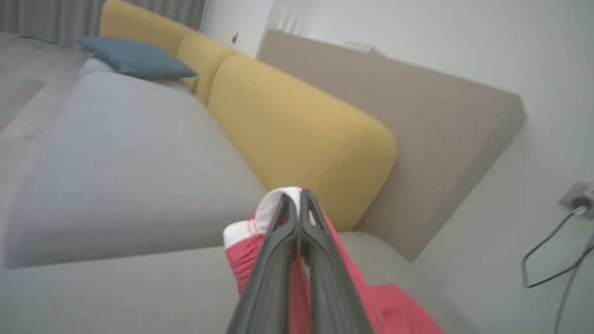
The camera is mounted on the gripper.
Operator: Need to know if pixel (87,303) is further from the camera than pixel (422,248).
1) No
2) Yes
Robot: 1
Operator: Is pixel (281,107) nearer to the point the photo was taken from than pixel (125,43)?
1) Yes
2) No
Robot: 1
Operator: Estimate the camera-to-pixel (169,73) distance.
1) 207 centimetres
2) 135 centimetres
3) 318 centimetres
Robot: 2
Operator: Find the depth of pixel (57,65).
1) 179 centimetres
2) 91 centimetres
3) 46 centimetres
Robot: 1
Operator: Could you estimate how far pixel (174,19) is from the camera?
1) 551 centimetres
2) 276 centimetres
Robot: 2
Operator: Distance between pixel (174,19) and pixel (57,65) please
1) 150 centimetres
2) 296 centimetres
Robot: 1
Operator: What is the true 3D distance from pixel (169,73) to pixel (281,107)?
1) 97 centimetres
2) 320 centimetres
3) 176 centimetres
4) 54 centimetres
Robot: 1
